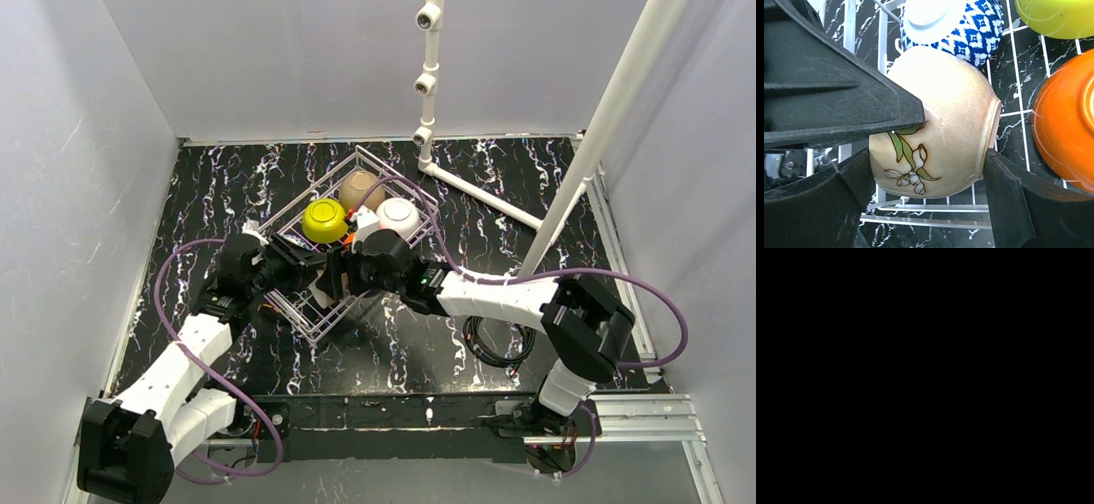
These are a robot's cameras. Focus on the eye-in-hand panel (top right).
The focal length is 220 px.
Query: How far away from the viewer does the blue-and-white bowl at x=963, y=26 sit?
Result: 19.8 cm
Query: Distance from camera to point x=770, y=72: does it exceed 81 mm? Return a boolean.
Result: true
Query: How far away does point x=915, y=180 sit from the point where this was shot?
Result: 12.9 cm
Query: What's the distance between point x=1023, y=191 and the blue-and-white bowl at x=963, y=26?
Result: 16.3 cm
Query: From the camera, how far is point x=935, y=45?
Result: 20.7 cm
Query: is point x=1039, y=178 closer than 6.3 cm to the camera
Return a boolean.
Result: false
